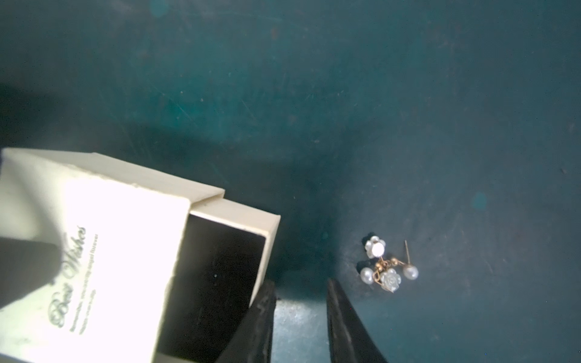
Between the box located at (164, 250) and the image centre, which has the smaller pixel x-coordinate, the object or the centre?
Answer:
The object
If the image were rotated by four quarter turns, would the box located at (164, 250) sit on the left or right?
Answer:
Left
